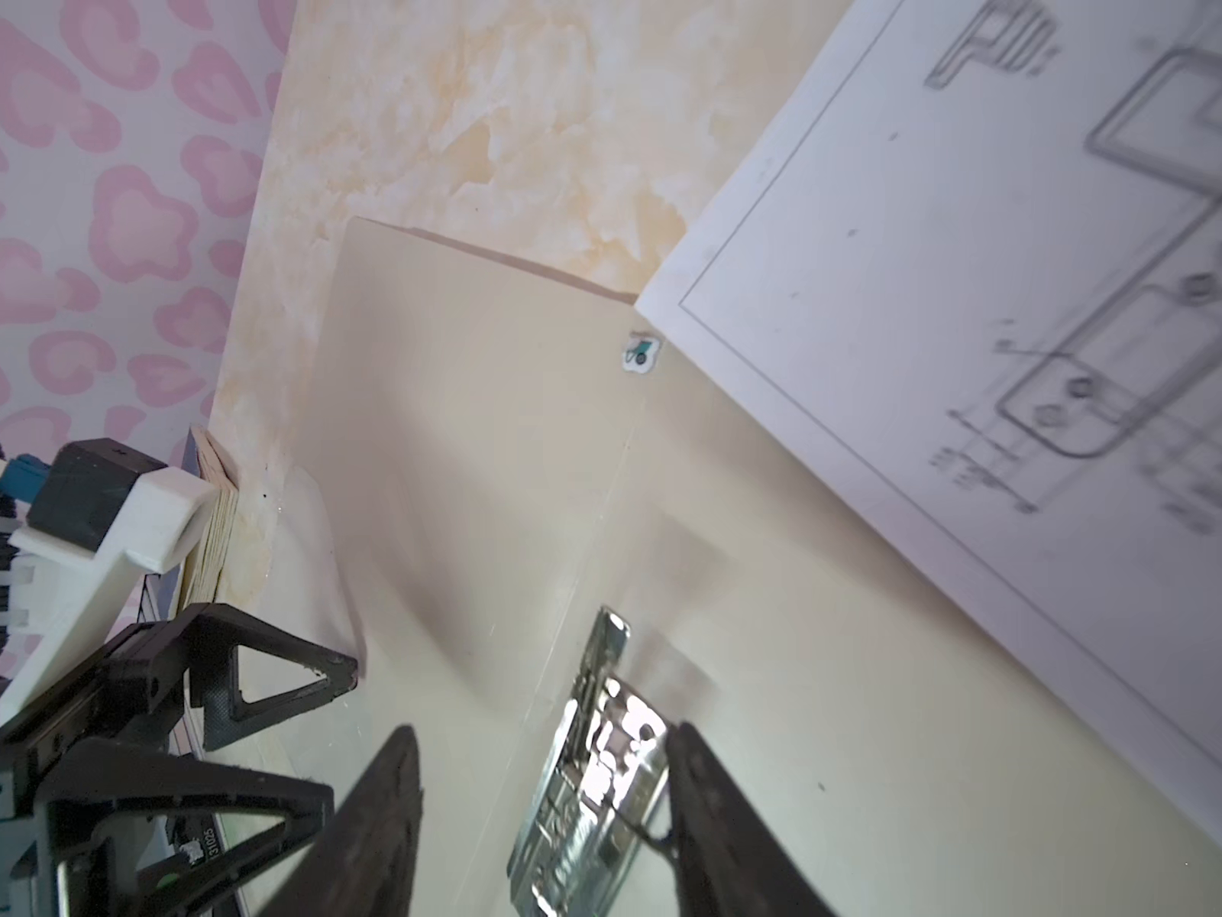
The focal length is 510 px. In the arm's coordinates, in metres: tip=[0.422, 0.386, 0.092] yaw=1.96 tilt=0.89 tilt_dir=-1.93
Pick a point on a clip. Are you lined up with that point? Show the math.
Clip: pixel (602, 778)
Where the gripper would land if lowered straight down: (703, 664)
Offset right in the image ≈ -0.033 m
Offset up in the image ≈ -0.038 m
Image right, in the arm's axes = (cos(yaw), sin(yaw)) = (cos(1.96), sin(1.96)) = (-0.379, 0.925)
Image up, in the arm's axes = (-sin(yaw), cos(yaw)) = (-0.925, -0.379)
Move = offset right × image right + offset up × image up = -0.033 × (-0.379, 0.925) + (-0.038) × (-0.925, -0.379) = (0.048, -0.016) m
Goal = tip + move = (0.422, 0.386) + (0.048, -0.016) = (0.470, 0.370) m
Distance to move = √(0.048² + (-0.016)²) = 0.051 m
Lined up (within 0.02 m)? 0.051 ≥ 0.02, so no
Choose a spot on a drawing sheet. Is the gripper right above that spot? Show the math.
Drawing sheet: pixel (1000, 318)
Where the gripper would land if lowered straight down: (703, 664)
Offset right in the image ≈ 0.070 m
Offset up in the image ≈ 0.081 m
Image right, in the arm's axes = (cos(yaw), sin(yaw)) = (cos(1.96), sin(1.96)) = (-0.379, 0.925)
Image up, in the arm's axes = (-sin(yaw), cos(yaw)) = (-0.925, -0.379)
Move = offset right × image right + offset up × image up = 0.070 × (-0.379, 0.925) + 0.081 × (-0.925, -0.379) = (-0.101, 0.034) m
Goal = tip + move = (0.422, 0.386) + (-0.101, 0.034) = (0.321, 0.420) m
Distance to move = √((-0.101)² + 0.034²) = 0.107 m
Lined up (within 0.02 m)? 0.107 ≥ 0.02, so no
